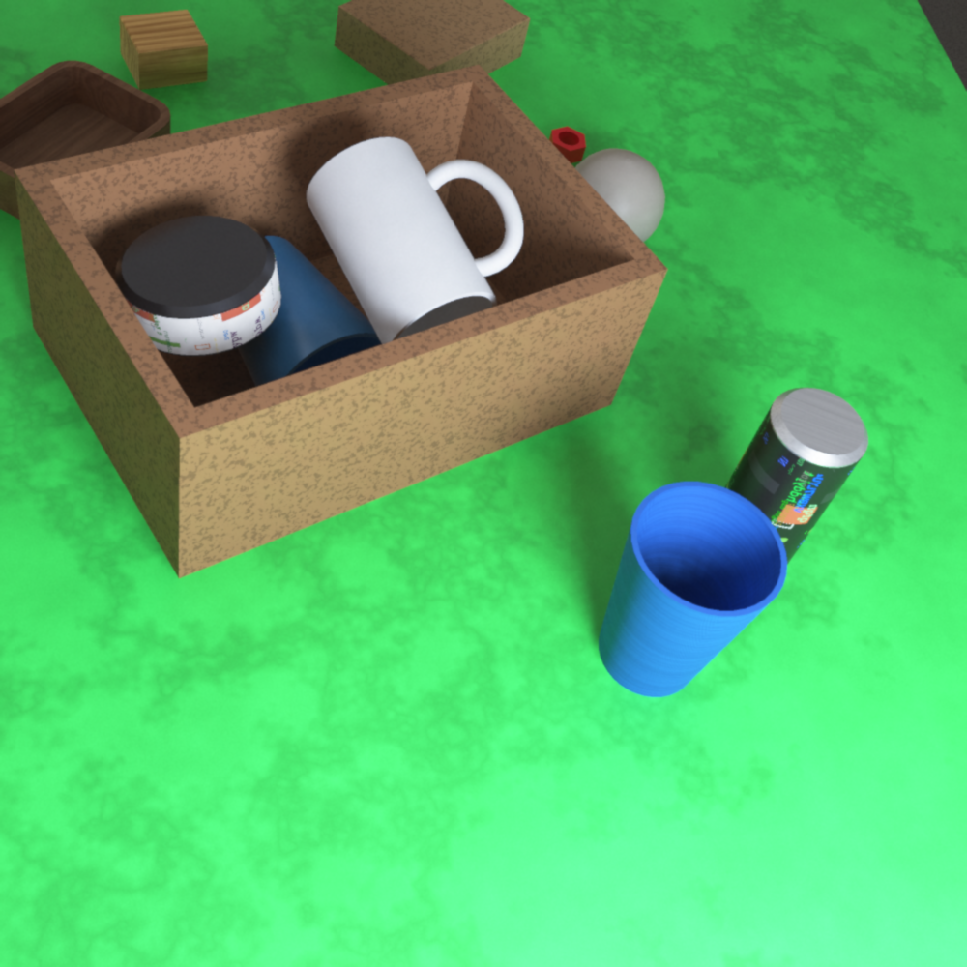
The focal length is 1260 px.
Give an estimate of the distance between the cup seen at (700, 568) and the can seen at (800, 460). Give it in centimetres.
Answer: 8 centimeters
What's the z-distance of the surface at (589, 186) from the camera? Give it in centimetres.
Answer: 75 centimeters
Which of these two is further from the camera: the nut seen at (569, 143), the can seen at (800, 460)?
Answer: The nut
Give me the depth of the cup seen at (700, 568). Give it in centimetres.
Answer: 68 centimeters
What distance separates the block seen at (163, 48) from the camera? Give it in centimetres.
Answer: 89 centimeters
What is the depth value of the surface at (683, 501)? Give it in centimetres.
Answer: 65 centimeters
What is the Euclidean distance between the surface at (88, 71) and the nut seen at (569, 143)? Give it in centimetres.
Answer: 35 centimeters
